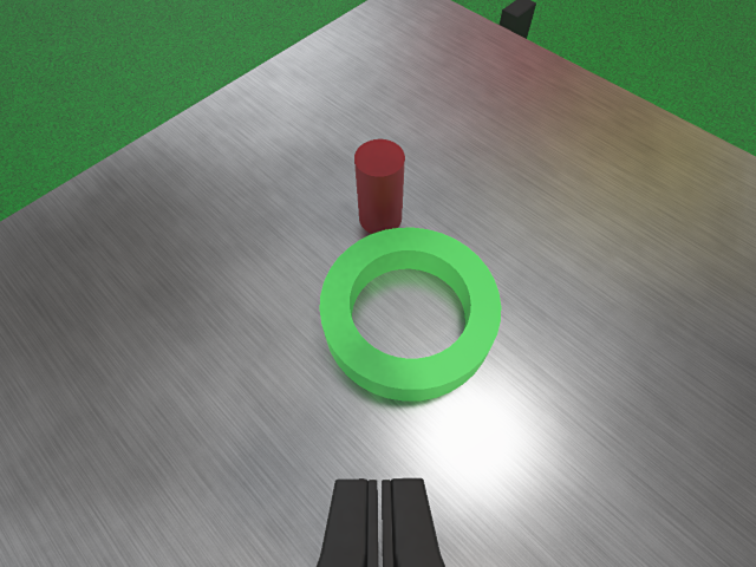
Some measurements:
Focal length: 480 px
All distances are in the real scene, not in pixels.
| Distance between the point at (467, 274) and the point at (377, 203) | 76 mm |
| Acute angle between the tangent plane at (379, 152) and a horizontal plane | 0 deg |
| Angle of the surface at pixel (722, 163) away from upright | 90 deg |
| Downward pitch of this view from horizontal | 61 deg |
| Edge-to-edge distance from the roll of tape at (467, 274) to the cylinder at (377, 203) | 13 mm |
